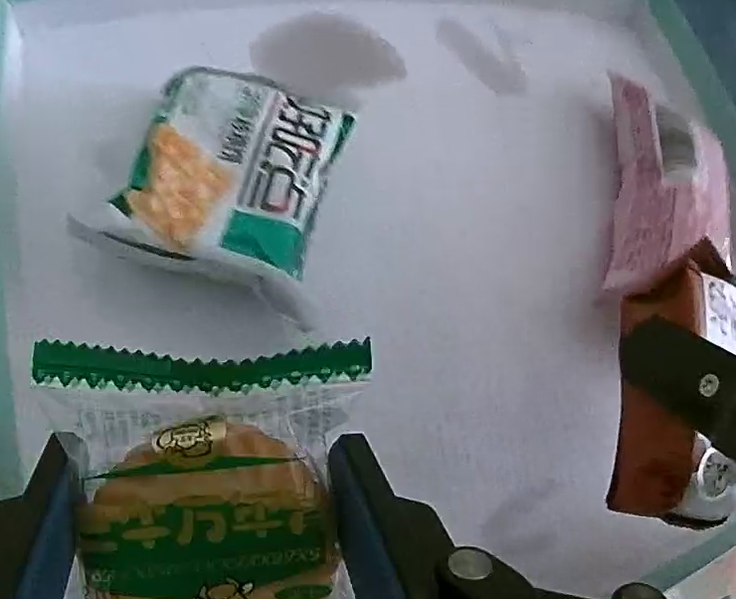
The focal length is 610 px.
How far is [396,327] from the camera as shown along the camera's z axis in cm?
18.6

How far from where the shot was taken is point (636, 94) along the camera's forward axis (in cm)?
21.9

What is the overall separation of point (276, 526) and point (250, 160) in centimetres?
9.5

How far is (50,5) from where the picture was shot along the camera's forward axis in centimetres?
17.0

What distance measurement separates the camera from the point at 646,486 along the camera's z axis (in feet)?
0.447

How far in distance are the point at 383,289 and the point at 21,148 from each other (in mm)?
123

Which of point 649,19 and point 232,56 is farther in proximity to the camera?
point 649,19

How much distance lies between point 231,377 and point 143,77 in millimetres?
127

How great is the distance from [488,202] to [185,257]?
0.364 feet

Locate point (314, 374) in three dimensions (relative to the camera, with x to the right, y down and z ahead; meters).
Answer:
(-0.010, 0.014, 0.112)

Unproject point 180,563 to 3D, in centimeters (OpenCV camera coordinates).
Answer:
(-3.0, 4.5, 9.4)

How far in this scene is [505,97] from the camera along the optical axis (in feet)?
0.745

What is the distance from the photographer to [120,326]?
161mm

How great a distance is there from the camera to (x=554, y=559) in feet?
0.593

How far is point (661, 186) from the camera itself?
197 millimetres

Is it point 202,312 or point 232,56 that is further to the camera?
point 232,56

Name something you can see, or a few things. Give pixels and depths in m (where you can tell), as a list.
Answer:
- pink packet (663,197): 0.194 m
- green-edged clear cookie packet (206,520)

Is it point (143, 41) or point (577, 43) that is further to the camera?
point (577, 43)
